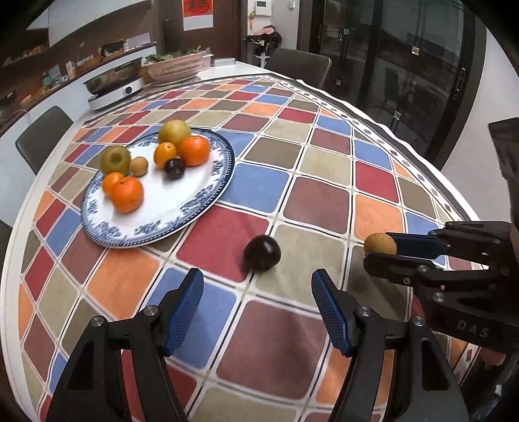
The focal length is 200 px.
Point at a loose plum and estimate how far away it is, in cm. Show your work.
Position in the image: (262, 253)
Edges: (243, 253), (281, 253)
Apparent size = 281 - 243 = 38 px
Actual size ~ 2.8 cm
Depth = focal length * actual size / apparent size = 200 * 2.8 / 38 = 14.7 cm
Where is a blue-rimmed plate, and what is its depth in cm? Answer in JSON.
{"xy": [195, 201], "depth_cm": 19.3}
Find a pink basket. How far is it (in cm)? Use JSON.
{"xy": [177, 67], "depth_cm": 50.1}
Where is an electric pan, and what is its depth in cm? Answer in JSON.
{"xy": [114, 81], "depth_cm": 43.9}
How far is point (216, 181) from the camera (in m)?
0.21
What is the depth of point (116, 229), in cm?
17.2
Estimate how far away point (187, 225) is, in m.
0.19
